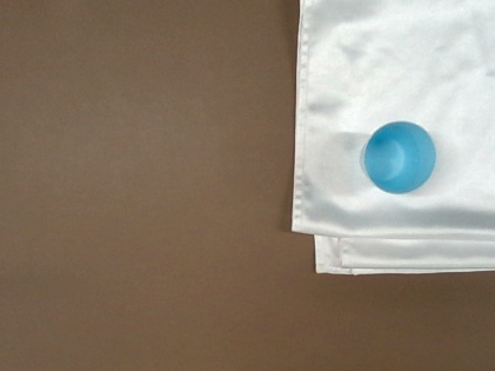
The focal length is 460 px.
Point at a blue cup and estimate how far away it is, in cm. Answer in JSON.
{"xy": [399, 153], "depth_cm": 46.3}
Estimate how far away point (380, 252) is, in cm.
56.3
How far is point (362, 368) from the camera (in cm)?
59.1
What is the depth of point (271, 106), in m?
0.56
